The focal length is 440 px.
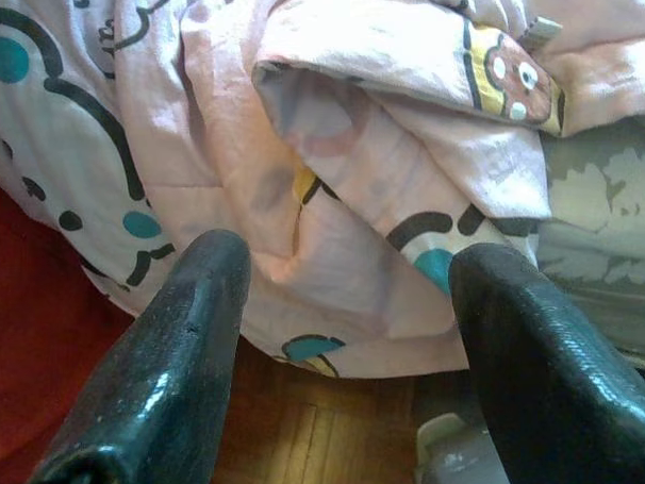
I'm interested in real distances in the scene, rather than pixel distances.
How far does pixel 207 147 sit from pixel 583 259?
20.6 cm

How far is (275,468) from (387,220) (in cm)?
44.1

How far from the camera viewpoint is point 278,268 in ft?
0.715

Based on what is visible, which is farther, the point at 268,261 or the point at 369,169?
the point at 268,261

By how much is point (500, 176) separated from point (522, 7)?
74 mm

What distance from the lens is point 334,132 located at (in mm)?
177

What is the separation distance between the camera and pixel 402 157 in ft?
0.594

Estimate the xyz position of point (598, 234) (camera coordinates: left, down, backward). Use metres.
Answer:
(-0.138, -0.004, -0.212)

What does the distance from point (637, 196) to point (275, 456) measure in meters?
0.476

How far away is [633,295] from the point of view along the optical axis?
0.799ft

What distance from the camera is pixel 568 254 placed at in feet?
0.734

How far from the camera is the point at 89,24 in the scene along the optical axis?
0.224 meters

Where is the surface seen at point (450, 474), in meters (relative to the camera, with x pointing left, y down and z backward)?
(-0.062, 0.114, -0.207)

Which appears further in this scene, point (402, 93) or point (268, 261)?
point (268, 261)

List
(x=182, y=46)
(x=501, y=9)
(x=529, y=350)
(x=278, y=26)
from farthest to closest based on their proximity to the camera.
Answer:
(x=182, y=46) > (x=501, y=9) > (x=278, y=26) > (x=529, y=350)

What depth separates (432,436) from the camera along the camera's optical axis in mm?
246

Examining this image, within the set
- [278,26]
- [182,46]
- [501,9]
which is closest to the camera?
[278,26]

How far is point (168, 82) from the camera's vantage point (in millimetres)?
218

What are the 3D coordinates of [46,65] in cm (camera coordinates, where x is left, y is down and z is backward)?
(14.8, -9.5, -22.4)

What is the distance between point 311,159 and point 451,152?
59 mm

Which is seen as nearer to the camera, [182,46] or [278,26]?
[278,26]

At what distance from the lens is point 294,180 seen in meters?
0.193
